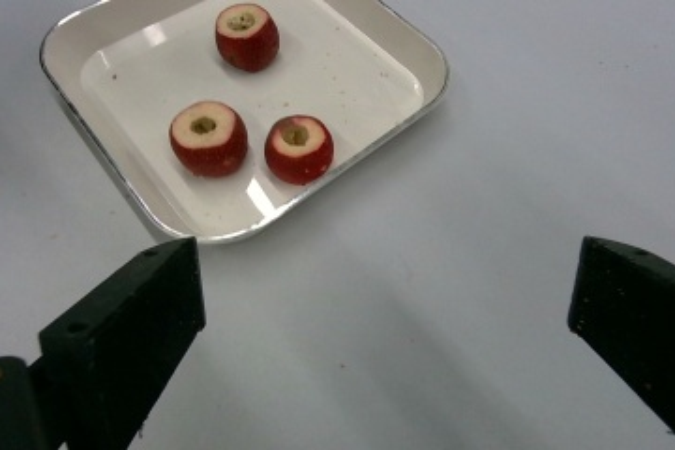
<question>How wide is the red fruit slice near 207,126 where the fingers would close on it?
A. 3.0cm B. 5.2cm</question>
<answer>A</answer>
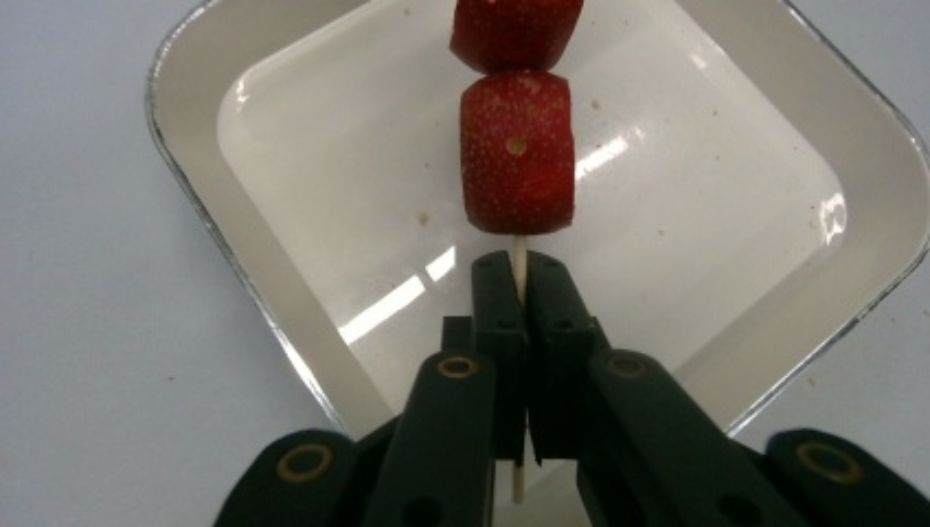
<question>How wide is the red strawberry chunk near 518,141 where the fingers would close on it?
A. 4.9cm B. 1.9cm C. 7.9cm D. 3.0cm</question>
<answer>B</answer>
